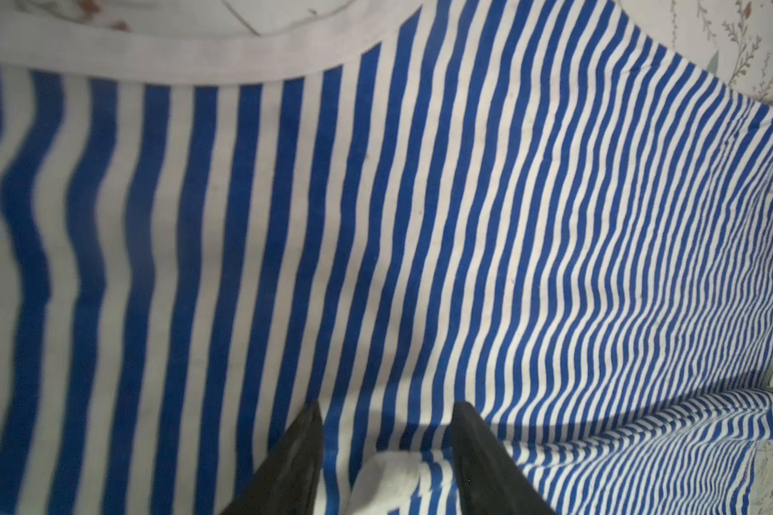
What is the remaining forward travel for the fingers to reach the striped cloth at (x=505, y=217)? [cm] No need to be exact. Answer in JSON.
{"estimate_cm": 4}
The striped cloth at (x=505, y=217) sideways from the fingers: how far? [cm] No need to be exact. Answer in JSON. Positive means right.
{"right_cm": 4}
up or down in the cam view to aim at the striped cloth at (x=505, y=217)
Answer in JSON.
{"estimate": "up"}
